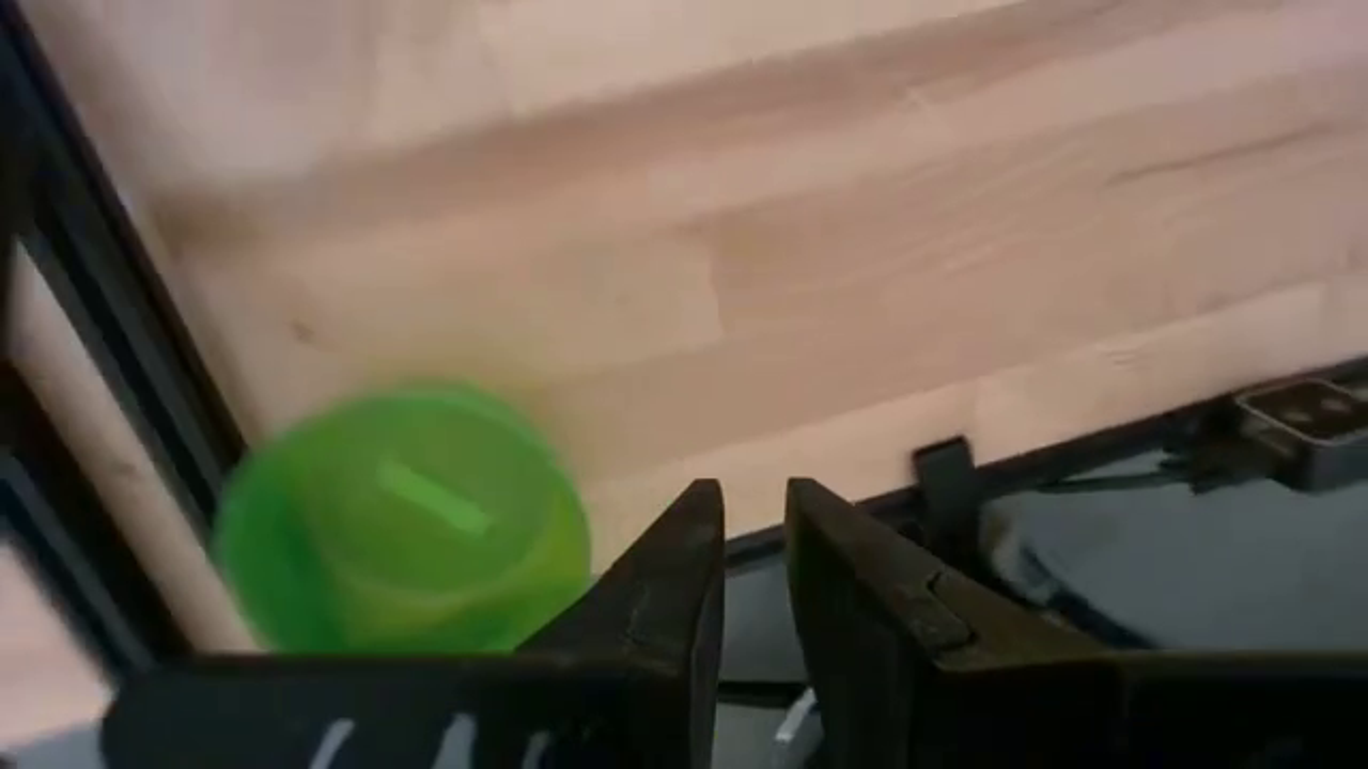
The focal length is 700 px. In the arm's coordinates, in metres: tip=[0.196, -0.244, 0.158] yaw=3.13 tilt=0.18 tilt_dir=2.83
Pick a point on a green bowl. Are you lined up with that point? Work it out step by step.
Green bowl: at (402, 520)
Spot straight below the gripper: (642, 273)
Offset right in the picture ~ -0.097 m
Offset up in the picture ~ -0.089 m
Picture right, in the arm's axes = (cos(yaw), sin(yaw)) = (cos(3.13), sin(3.13)) = (-1.000, 0.012)
Picture up, in the arm's axes = (-sin(yaw), cos(yaw)) = (-0.012, -1.000)
Move = offset right * picture right + offset up * picture up = -0.097 * (-1.000, 0.012) + (-0.089) * (-0.012, -1.000) = (0.098, 0.088) m
New position = tip + move = (0.196, -0.244) + (0.098, 0.088) = (0.294, -0.156) m
Distance to move = sqrt(0.098**2 + 0.088**2) = 0.132 m
Lined up (within 0.02 m)? 0.132 >= 0.02, so no
